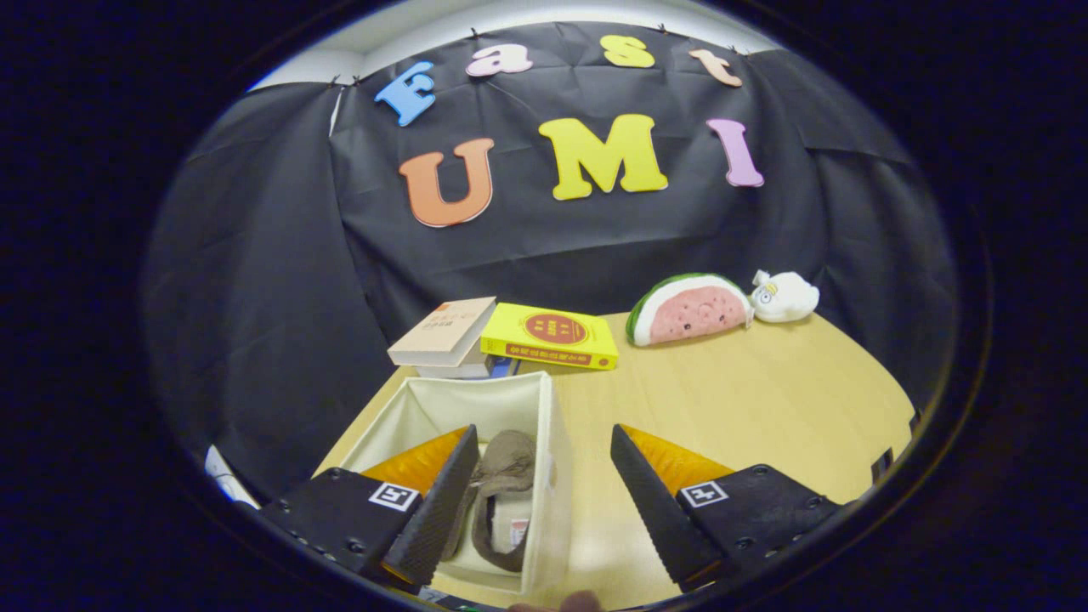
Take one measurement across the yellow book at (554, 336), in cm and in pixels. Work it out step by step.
True span ≈ 26.3 cm
Opposite edges: (486, 327), (614, 345)
Span in the image = √((614 − 486)² + (345 − 327)²) = 129 px
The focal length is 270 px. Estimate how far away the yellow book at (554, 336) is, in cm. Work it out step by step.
Depth = focal length × true span / span in the image = 270 × 26.3 / 129 = 55.0 cm
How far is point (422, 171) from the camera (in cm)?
70.6
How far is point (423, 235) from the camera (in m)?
0.792
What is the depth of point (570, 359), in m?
0.516
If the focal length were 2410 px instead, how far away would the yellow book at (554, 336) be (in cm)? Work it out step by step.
Depth = focal length × true span / span in the image = 2410 × 26.3 / 129 = 491.3 cm
